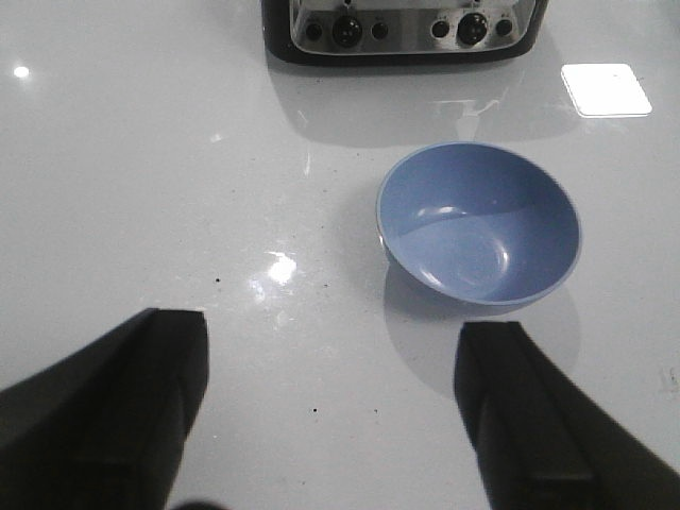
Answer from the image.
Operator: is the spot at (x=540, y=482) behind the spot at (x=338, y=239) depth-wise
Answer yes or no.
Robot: No.
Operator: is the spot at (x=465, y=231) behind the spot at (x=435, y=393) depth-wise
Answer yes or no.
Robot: Yes.
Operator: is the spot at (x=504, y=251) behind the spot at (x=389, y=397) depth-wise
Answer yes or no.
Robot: Yes.
